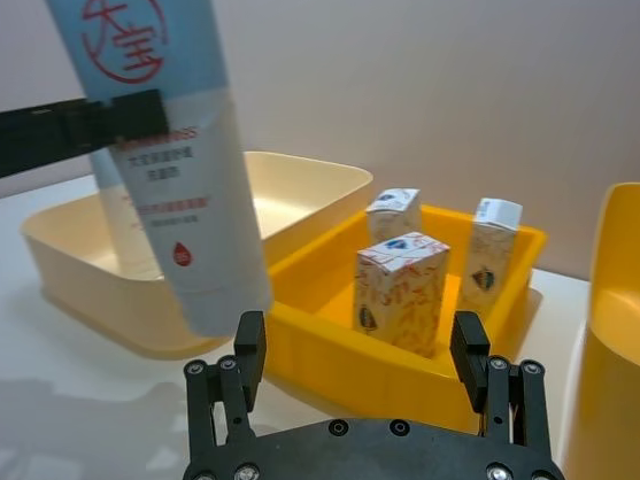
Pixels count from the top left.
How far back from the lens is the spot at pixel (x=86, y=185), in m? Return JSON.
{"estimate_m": 0.792}

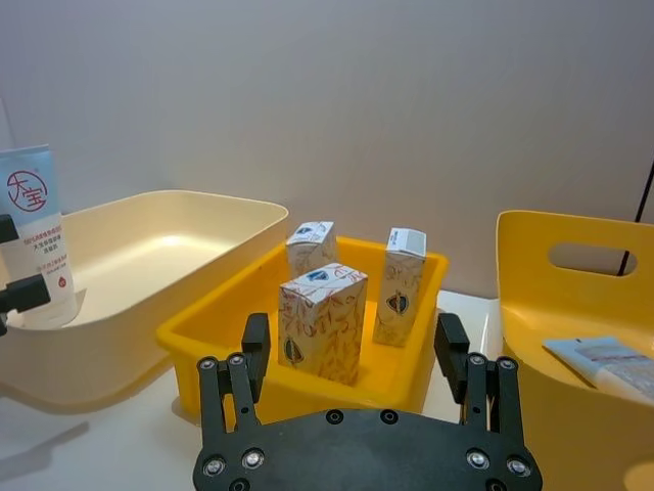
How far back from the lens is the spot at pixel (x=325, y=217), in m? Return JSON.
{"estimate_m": 0.541}

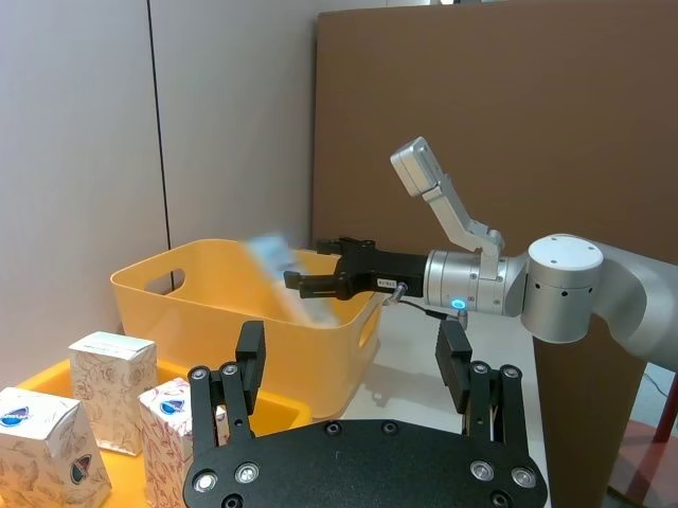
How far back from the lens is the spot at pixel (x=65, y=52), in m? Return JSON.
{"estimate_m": 0.406}

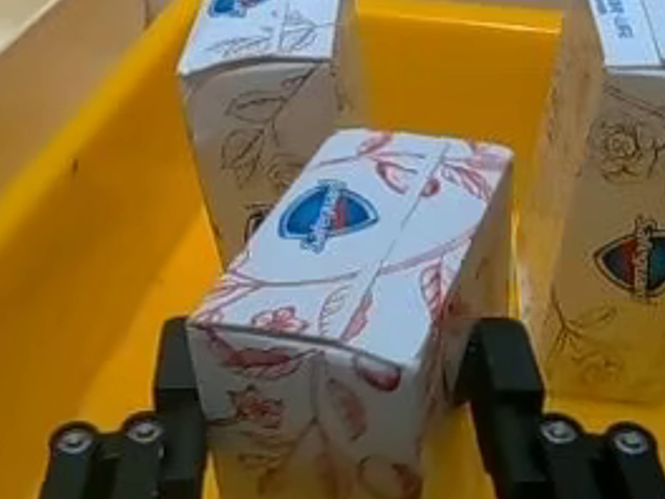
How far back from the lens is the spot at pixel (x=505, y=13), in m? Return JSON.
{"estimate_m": 0.297}

